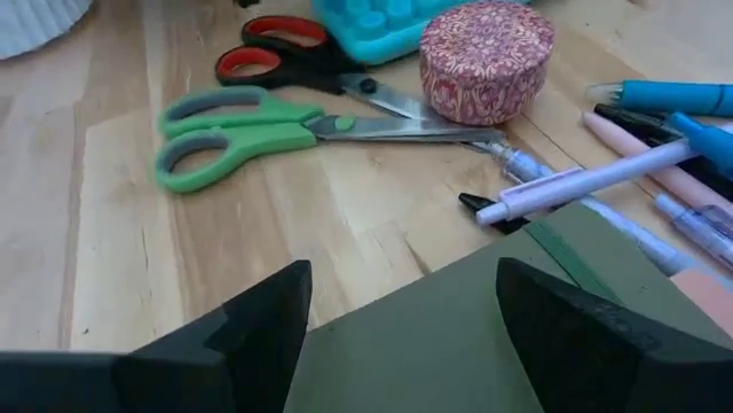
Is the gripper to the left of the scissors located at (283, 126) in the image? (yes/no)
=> no
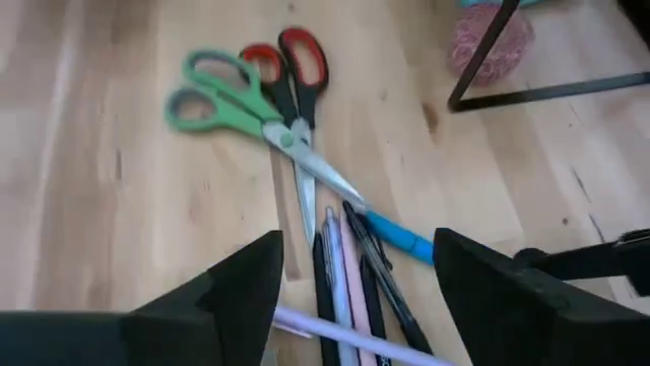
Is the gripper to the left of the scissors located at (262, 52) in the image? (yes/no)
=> no
